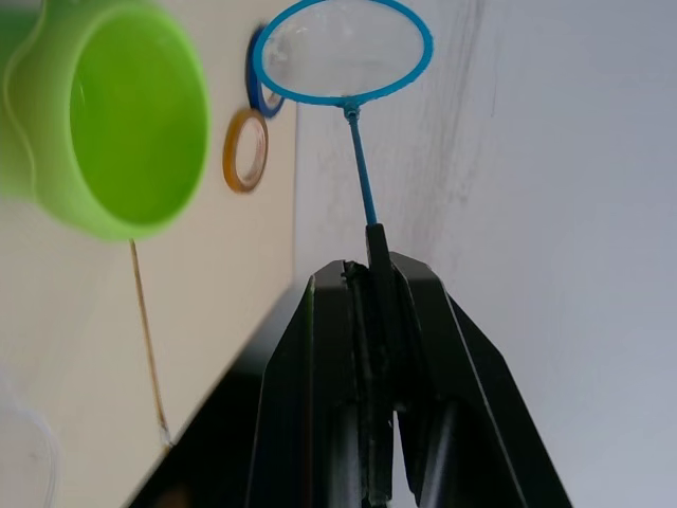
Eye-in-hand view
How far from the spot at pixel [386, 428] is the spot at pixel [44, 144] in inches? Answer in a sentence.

The real-world distance between the spot at pixel [44, 144] and the spot at pixel [386, 428] is approximately 6.3 inches.

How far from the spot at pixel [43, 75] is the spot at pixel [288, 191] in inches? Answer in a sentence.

The real-world distance between the spot at pixel [288, 191] and the spot at pixel [43, 75] is approximately 19.5 inches.

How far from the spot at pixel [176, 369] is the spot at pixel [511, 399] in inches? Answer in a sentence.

The real-world distance between the spot at pixel [511, 399] and the spot at pixel [176, 369] is approximately 15.9 inches.

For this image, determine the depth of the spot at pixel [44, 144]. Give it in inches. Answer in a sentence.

The z-distance from the camera to the spot at pixel [44, 144] is 5.9 inches.

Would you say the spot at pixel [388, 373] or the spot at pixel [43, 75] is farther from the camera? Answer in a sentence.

From the camera's viewpoint, the farther of the spot at pixel [388, 373] and the spot at pixel [43, 75] is the spot at pixel [43, 75].

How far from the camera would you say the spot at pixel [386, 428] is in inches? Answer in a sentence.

As far as I can tell, the spot at pixel [386, 428] is 2.6 inches from the camera.

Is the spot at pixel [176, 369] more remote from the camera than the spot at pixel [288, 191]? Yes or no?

no

